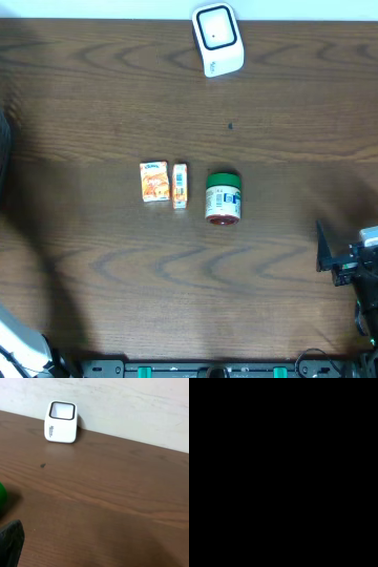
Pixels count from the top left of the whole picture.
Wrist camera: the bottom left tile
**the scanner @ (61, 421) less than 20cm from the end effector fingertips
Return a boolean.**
False

